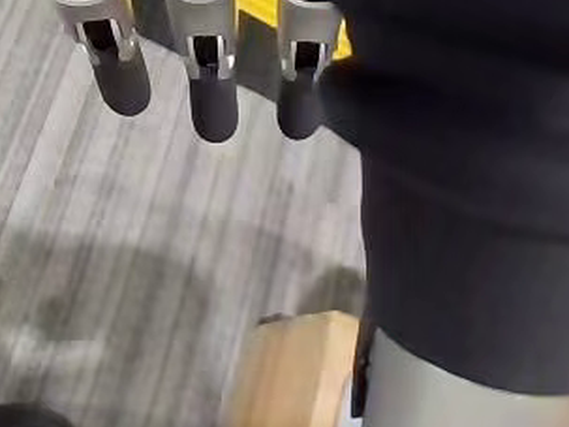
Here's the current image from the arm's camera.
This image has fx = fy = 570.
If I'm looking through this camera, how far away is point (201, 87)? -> Estimated at 17.8 centimetres.
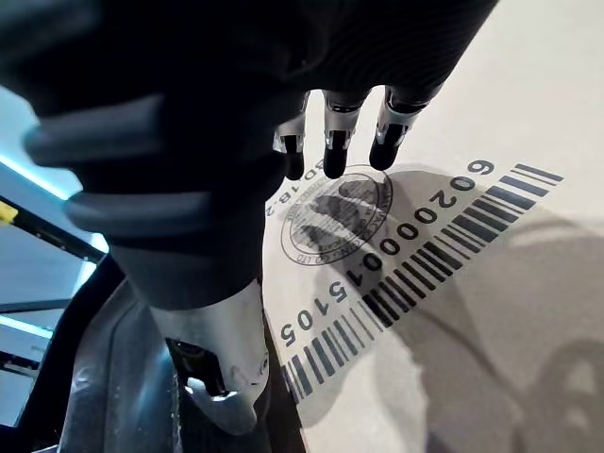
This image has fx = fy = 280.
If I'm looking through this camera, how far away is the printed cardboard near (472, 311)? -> Estimated at 9.7 centimetres.
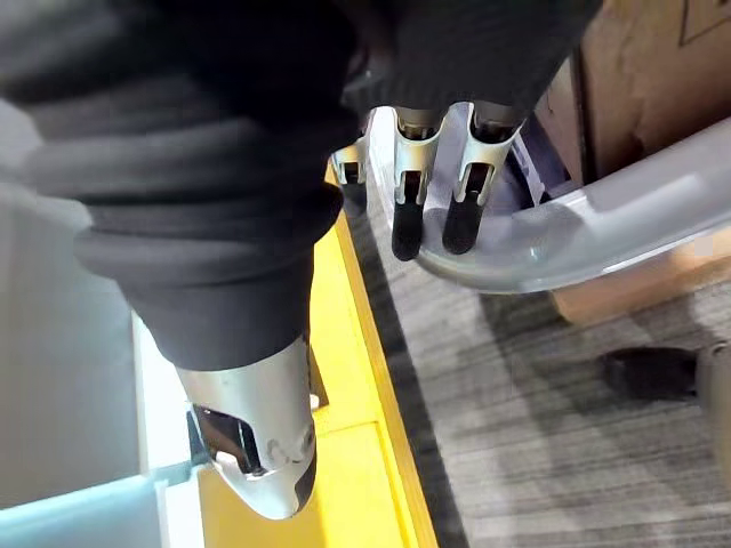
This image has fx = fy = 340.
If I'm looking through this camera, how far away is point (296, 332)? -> Estimated at 6.8 centimetres.
